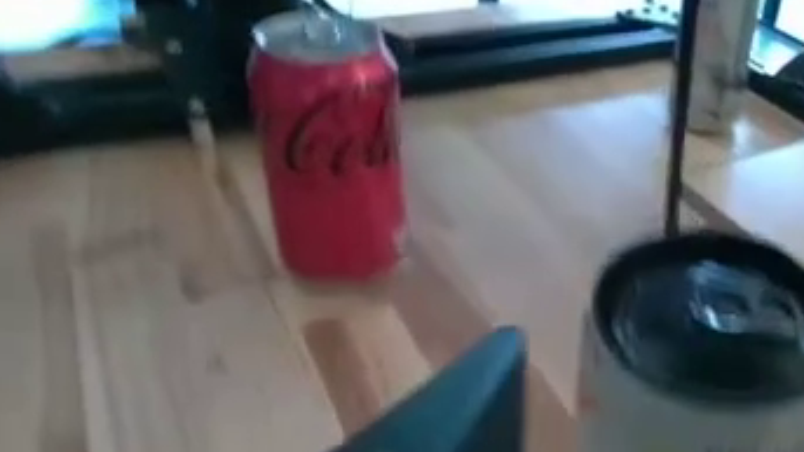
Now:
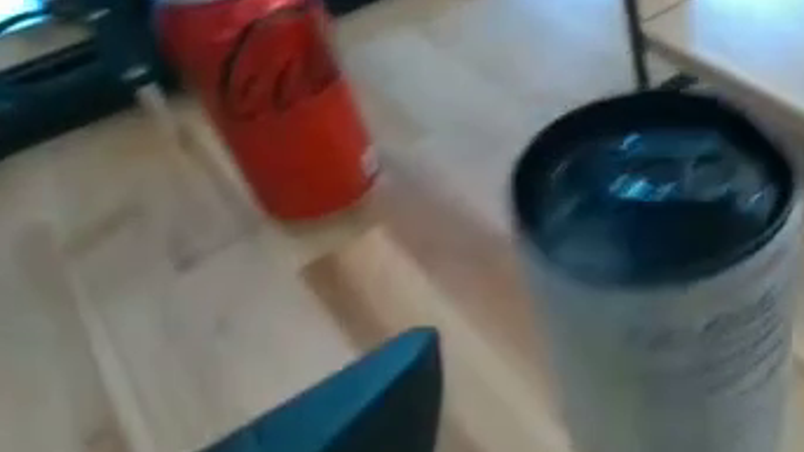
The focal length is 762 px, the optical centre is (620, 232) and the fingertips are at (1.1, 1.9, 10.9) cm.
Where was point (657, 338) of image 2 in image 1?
out of view
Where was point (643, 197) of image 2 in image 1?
[719, 325]
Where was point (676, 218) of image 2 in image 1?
[739, 350]
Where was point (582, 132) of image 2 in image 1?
[661, 255]
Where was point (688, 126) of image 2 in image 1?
[752, 270]
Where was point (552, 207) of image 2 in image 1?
[623, 317]
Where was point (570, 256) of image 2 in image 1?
[643, 366]
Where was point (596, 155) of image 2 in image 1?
[673, 278]
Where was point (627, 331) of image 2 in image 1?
[688, 447]
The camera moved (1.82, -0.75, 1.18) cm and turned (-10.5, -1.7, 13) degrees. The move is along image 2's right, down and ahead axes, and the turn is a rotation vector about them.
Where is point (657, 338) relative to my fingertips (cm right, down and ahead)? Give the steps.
Same point in image 1: out of view, so can't triangulate
Depth ≈ 13.1 cm
Right of the camera = (x - centre x) × depth / focal length = (657 - 620) × 13.1 / 762 = 0.6 cm
Down from the camera = (y - centre y) × depth / focal length = (338 - 232) × 13.1 / 762 = 1.8 cm
From the fingertips = (right, down, depth) - fingertips = (0.6, 1.8, 13.1) - (1.1, 1.9, 10.9) = (-0.5, -0.1, 2.2) cm
Between the fingers? no
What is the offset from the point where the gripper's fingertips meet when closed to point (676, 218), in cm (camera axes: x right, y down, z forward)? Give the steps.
Same point in image 1: (739, 350)
Lens distortion: small
Without the rotation = (739, 350) rotated by (10.5, 1.7, -13) degrees = (769, 179)
Shift in x = 769 - 676 = 93 px
Pixels from centre = 769 - 620 = 149 px
Depth = (focal length × move right - pixels from centre × move ahead) / shift = (762 × 1.82 - 149 × 1.18) / 93 = (1386.84 - 175.82) / 93 = 1211.02 / 93 = 13.0 cm
Right of the camera = (x - centre x) × depth / focal length = (676 - 620) × 13.0 / 762 = 1.0 cm
Down from the camera = (y - centre y) × depth / focal length = (218 - 232) × 13.0 / 762 = -0.2 cm
From the fingertips = (right, down, depth) - fingertips = (1.0, -0.2, 13.0) - (1.1, 1.9, 10.9) = (-0.1, -2.1, 2.1) cm
Between the fingers? no
